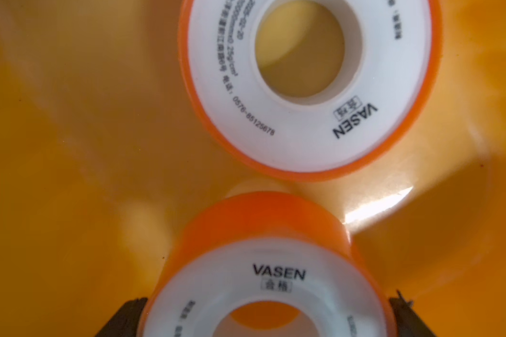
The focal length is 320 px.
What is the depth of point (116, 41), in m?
0.109
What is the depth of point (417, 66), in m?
0.087
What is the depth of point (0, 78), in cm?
10.2
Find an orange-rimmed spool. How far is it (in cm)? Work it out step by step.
Pixel: (257, 230)
Edge pixels: (143, 315), (390, 312)
Size in the image = √((390 − 143)² + (315 − 312)²) = 247 px
Real size ≈ 5.7 cm
Depth = focal length × real size ÷ size in the image = 320 × 5.7 ÷ 247 = 7.4 cm
